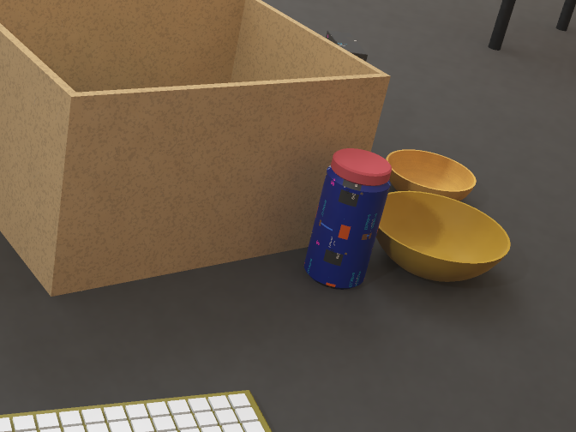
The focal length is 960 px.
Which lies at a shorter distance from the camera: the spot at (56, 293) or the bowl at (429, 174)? The spot at (56, 293) is closer.
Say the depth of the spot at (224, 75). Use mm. Roughly 1344 mm from the viewpoint.
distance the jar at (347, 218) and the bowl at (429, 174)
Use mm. 389 mm or so.
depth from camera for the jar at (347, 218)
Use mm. About 1050 mm from the camera.
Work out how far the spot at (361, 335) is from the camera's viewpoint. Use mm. 1025 mm.
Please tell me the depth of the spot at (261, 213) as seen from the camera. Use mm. Maybe 1097 mm.
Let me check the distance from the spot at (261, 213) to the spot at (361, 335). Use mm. The distance is about 184 mm.
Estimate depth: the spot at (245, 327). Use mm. Depth: 996 mm.
